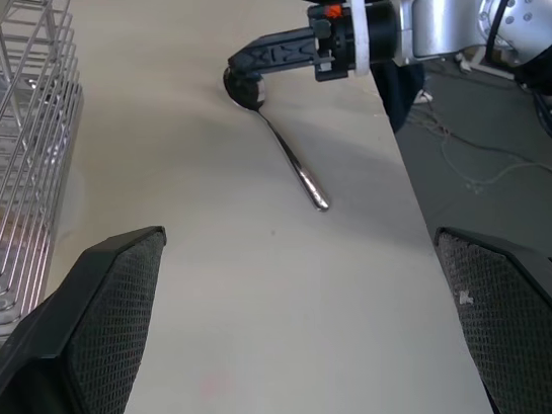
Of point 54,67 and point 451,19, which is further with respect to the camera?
point 451,19

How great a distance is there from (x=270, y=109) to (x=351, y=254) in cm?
16.9

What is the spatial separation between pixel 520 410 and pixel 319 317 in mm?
165

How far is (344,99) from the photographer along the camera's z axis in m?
0.426

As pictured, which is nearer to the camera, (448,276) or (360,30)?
(448,276)

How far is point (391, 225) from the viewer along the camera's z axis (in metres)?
0.307

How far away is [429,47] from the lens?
12.64 inches

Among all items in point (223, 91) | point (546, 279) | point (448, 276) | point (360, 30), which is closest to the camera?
point (546, 279)

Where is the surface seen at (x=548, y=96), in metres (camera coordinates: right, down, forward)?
(0.214, -0.087, 0.319)

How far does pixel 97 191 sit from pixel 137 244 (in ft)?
0.649

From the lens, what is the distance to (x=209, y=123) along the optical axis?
13.24 inches

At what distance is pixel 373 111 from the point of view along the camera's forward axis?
1.396 ft

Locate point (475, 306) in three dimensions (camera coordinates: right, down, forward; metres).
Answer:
(0.042, 0.021, 0.086)

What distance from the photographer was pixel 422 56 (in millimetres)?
328

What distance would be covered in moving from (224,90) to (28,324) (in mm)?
341

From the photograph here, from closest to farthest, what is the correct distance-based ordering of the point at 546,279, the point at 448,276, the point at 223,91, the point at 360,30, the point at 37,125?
1. the point at 546,279
2. the point at 448,276
3. the point at 37,125
4. the point at 360,30
5. the point at 223,91

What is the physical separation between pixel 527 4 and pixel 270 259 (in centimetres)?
26.3

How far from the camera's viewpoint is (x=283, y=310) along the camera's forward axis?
0.754 ft

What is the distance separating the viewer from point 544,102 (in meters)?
0.328

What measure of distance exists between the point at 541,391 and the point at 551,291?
16 mm

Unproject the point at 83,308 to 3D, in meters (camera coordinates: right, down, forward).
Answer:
(-0.030, 0.016, 0.062)

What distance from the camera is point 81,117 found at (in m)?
0.302
